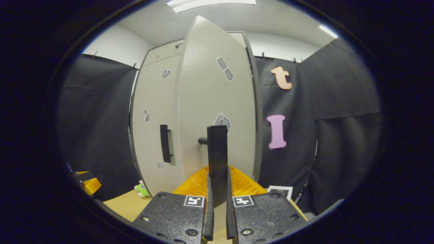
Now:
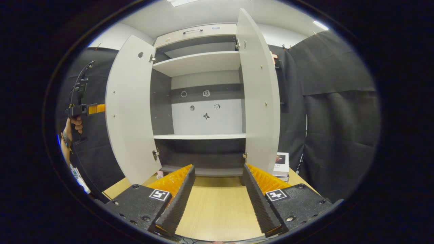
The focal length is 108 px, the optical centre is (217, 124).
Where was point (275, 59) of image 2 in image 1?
[286, 76]
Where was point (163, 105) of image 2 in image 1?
hidden
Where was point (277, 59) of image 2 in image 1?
[289, 76]
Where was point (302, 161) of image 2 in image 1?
[307, 186]
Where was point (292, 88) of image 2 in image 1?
[304, 111]
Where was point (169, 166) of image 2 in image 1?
hidden
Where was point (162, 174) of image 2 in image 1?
hidden
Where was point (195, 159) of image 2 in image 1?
hidden
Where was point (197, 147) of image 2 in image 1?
hidden
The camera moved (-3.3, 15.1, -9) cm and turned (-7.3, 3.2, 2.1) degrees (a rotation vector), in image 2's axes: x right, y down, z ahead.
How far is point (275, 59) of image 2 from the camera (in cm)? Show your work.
In image 1: (286, 76)
Lens distortion: too large to triangulate
Depth: about 79.6 cm
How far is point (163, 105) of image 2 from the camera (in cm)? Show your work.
In image 1: hidden, so can't triangulate
Depth: about 61.9 cm
